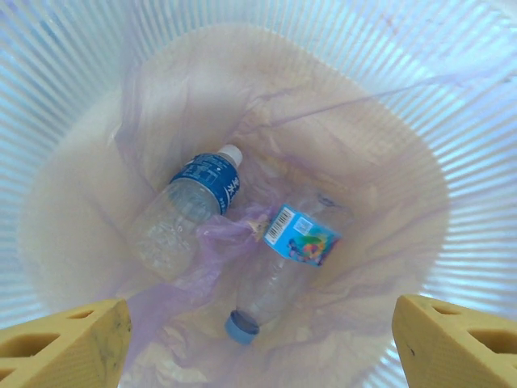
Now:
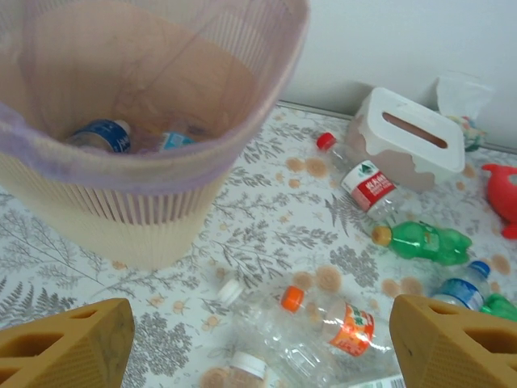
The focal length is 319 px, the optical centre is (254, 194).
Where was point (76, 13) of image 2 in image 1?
[196, 39]
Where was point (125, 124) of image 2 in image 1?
[238, 152]
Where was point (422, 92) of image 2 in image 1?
out of view
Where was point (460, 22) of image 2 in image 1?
out of view
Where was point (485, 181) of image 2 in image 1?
out of view
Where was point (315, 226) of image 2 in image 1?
hidden
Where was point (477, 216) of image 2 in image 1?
out of view
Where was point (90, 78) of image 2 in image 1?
[203, 108]
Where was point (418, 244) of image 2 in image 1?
out of view
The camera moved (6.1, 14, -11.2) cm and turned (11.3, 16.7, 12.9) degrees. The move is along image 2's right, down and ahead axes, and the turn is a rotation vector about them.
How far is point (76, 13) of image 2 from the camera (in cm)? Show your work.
Same point in image 1: (196, 39)
Lens distortion: small
Without the rotation = (196, 39) rotated by (-11.3, -16.7, -12.9) degrees = (71, 126)
Shift in y = 126 − 13 = 113 px
Pixels from centre = 126 − 194 = -68 px
Depth = (focal length × move down − pixels from centre × move ahead) / shift = (319 × 14 − (-68) × (-11.2)) / 113 = (4466 − 761.6) / 113 = 3704.4 / 113 = 32.8 cm
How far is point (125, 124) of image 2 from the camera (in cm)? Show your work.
Same point in image 1: (238, 152)
Lens distortion: small
Without the rotation = (238, 152) rotated by (-11.3, -16.7, -12.9) degrees = (139, 230)
Shift in y = 230 − 124 = 106 px
Pixels from centre = 230 − 194 = 36 px
Depth = (focal length × move down − pixels from centre × move ahead) / shift = (319 × 14 − 36 × (-11.2)) / 106 = (4466 − (-403.2)) / 106 = 4869.2 / 106 = 45.9 cm
